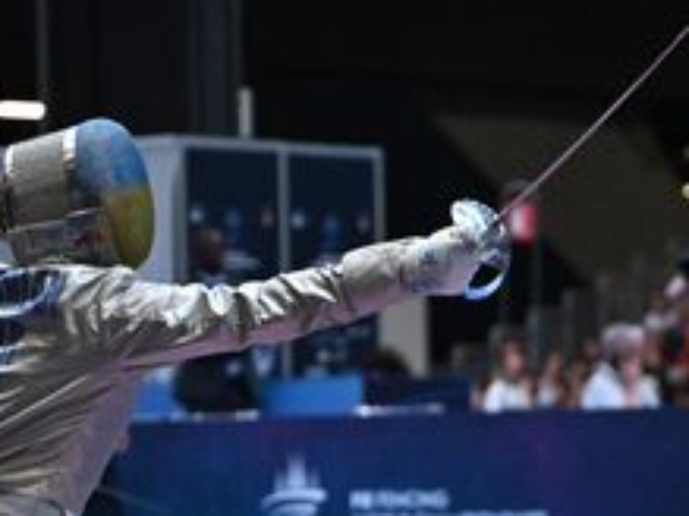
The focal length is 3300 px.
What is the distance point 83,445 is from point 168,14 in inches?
557

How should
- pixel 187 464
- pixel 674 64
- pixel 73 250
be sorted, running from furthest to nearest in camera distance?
pixel 674 64
pixel 187 464
pixel 73 250

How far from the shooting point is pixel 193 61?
2051 centimetres

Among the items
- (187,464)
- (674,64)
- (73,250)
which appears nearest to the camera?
(73,250)

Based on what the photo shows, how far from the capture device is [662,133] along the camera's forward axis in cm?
3586

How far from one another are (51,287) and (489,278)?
35.3 inches

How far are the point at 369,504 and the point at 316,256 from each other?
5.09 metres

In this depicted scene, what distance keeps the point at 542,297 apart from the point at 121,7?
12382mm

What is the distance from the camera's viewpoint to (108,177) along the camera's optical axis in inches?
258

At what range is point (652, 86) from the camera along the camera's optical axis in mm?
34047

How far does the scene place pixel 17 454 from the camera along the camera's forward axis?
257 inches

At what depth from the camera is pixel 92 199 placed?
21.4 feet

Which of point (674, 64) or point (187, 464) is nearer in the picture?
point (187, 464)

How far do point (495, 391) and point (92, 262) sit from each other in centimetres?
1409

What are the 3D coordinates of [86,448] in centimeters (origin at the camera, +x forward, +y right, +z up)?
(661, -52, -38)

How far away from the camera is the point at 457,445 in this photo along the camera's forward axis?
612 inches

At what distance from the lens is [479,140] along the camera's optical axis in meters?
33.9

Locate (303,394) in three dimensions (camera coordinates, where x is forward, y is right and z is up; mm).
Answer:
(18775, -233, -779)

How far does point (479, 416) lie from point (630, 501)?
85 centimetres

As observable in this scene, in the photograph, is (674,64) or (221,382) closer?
(221,382)

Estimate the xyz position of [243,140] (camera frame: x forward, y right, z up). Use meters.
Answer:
(20.44, -0.62, 0.73)

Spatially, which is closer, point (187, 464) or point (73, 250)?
point (73, 250)

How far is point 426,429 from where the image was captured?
51.3ft
